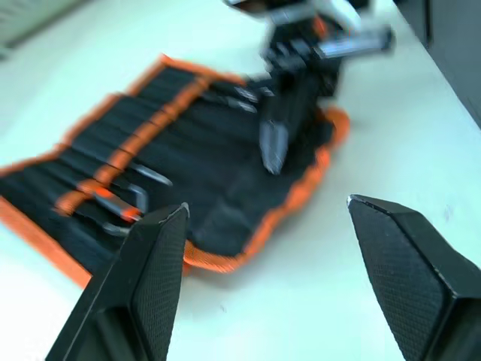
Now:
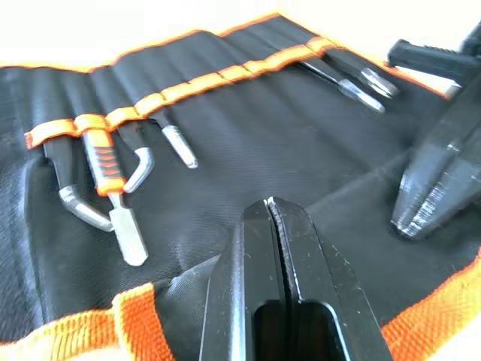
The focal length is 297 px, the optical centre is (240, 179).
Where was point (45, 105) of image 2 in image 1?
[51, 188]
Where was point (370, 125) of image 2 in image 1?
[253, 120]
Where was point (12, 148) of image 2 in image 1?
[52, 221]
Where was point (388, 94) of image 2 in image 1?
[255, 98]
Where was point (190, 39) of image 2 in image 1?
[116, 105]
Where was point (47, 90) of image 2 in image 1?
[43, 178]
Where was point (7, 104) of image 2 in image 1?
[23, 198]
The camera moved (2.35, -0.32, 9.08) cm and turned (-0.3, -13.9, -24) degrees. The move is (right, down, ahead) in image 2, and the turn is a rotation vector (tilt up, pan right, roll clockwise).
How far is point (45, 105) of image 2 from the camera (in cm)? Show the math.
In image 1: (51, 188)
Lens distortion: small
Without the rotation = (51, 188) rotated by (0.3, 13.9, 24) degrees = (150, 130)
Parallax in x = 150 − 45 = 105 px
Pixels from centre = 150 − 240 = -90 px
Depth = (focal length × move right − pixels from centre × move ahead) ÷ parallax = (297 × 2.35 − (-90) × 9.08) ÷ 105 = (697.95 − (-817.2)) ÷ 105 = 1515.15 ÷ 105 = 14.4 cm
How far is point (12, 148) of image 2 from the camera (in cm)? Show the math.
In image 1: (52, 221)
Lens distortion: small
Without the rotation = (52, 221) rotated by (0.3, 13.9, 24) degrees = (139, 158)
Parallax in x = 139 − 12 = 127 px
Pixels from centre = 139 − 240 = -101 px
Depth = (focal length × move right − pixels from centre × move ahead) ÷ parallax = (297 × 2.35 − (-101) × 9.08) ÷ 127 = (697.95 − (-917.08)) ÷ 127 = 1615.03 ÷ 127 = 12.7 cm
